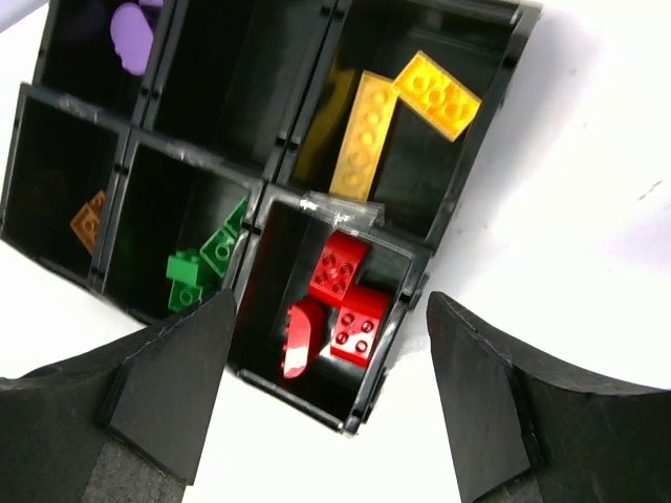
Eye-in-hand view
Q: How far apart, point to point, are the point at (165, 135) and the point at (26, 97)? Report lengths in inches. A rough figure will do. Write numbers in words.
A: Five inches
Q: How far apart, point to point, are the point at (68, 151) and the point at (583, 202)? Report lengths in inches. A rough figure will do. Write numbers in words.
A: Eighteen inches
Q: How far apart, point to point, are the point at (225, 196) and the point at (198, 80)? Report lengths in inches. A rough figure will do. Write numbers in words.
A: Four inches
